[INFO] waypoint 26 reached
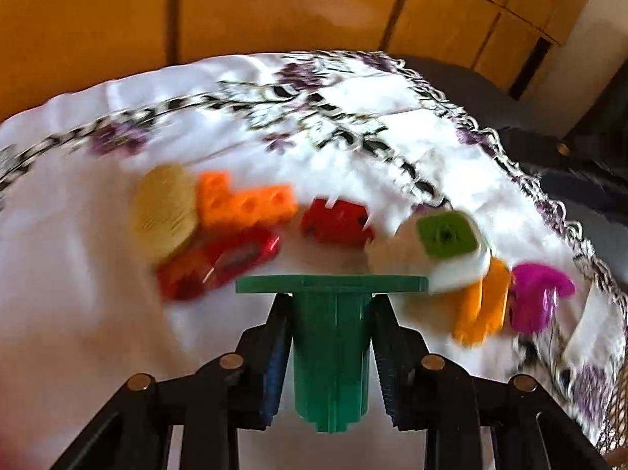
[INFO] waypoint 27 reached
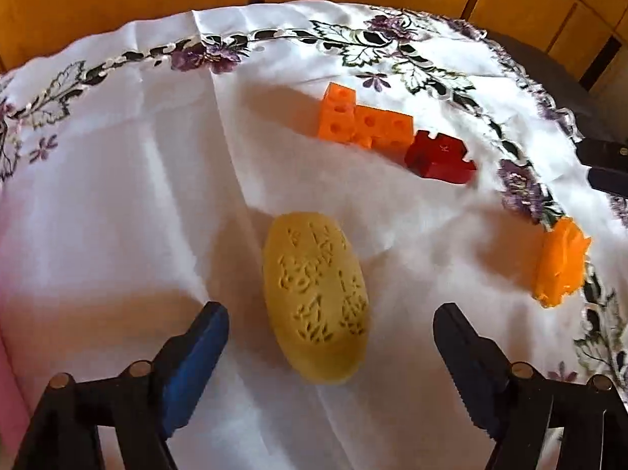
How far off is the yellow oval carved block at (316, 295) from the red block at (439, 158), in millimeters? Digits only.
129
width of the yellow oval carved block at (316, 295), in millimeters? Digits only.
38
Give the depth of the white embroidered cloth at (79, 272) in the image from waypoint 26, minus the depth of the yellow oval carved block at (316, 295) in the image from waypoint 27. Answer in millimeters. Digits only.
35
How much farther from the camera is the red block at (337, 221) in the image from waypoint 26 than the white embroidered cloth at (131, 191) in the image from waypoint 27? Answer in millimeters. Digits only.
59
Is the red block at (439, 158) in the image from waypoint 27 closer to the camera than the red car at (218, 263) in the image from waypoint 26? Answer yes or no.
no
